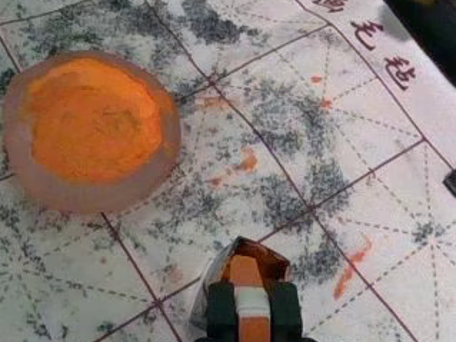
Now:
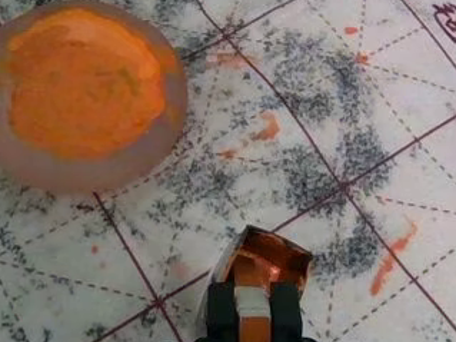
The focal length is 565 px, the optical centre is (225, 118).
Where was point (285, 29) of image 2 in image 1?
[261, 77]
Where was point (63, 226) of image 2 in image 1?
[76, 241]
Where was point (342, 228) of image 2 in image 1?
[310, 243]
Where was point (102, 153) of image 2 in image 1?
[110, 179]
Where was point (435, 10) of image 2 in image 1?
[386, 63]
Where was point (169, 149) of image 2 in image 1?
[165, 177]
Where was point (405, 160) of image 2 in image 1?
[362, 188]
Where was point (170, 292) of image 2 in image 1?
[168, 295]
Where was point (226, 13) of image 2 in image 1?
[211, 63]
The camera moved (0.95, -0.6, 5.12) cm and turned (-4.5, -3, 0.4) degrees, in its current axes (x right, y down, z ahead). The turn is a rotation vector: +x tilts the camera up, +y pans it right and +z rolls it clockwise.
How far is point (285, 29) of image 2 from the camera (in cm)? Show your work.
Match in image 1: (261, 77)
Lens distortion: small
Corrected for the turn = (261, 77) rotated by (4.5, 3, -0.4) degrees = (291, 31)
Disparity in x = 291 - 285 = 6 px, too small to triangulate
Estimated depth ≈ 30.0 cm
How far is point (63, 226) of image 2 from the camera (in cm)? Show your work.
Match in image 1: (76, 241)
Lens distortion: small
Corrected for the turn = (76, 241) rotated by (4.5, 3, -0.4) degrees = (110, 195)
Disparity in x = 110 - 63 = 47 px
Pixels from centre = 110 - 225 = -115 px
Depth = (focal length × move right - pixels from centre × move ahead) / disparity = (565 × 0.95 - (-115) × 5.12) / 47 = (536.75 - (-588.8)) / 47 = 1125.55 / 47 = 23.9 cm
